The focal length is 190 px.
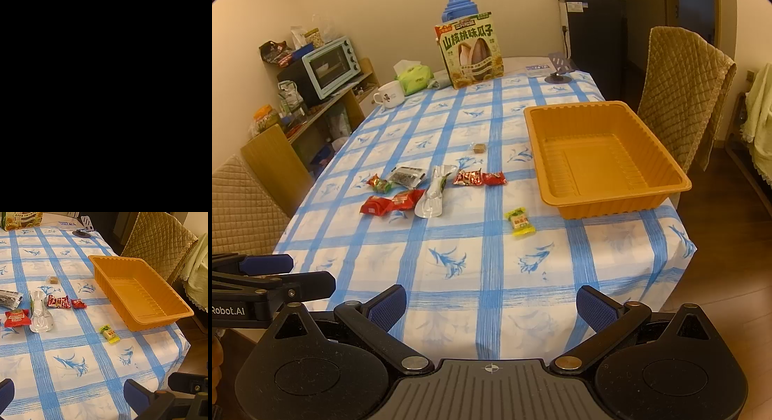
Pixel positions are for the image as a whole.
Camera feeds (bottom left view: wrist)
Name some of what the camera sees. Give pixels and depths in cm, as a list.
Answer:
- silver pouch [41,316]: 38.2 cm
- dark-printed packet [4,298]: 38.8 cm

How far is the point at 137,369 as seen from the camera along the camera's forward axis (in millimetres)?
385

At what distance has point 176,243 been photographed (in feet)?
3.13

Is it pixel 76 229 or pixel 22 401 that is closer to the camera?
pixel 22 401

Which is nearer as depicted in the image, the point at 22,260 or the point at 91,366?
the point at 91,366

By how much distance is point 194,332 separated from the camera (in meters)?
1.92

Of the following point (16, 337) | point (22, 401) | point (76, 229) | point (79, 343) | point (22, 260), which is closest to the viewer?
point (22, 401)

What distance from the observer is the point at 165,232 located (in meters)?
1.01

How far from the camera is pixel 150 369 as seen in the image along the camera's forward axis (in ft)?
1.30

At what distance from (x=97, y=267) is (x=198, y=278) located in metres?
1.84

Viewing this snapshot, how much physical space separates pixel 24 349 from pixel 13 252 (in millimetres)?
407

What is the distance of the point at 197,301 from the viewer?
2.00 m

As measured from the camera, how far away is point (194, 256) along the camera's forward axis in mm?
1927

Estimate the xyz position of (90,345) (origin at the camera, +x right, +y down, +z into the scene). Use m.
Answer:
(-0.028, 0.060, 0.392)

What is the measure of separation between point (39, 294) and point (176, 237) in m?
0.85

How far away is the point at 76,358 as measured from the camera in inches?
14.12

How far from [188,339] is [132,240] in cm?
113.8

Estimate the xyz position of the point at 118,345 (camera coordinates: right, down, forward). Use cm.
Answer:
(3.2, 6.4, 41.5)
